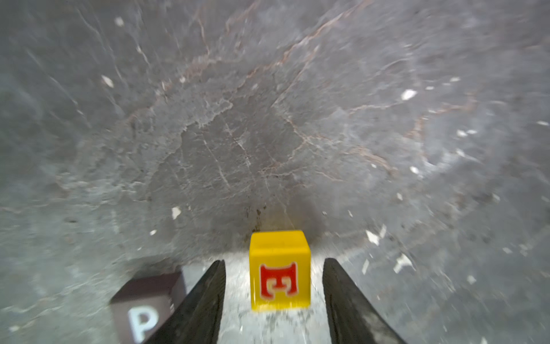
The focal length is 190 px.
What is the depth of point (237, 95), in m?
0.095
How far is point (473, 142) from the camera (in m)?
0.104
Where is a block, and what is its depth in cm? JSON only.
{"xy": [279, 254], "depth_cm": 8.7}
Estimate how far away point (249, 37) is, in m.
0.092
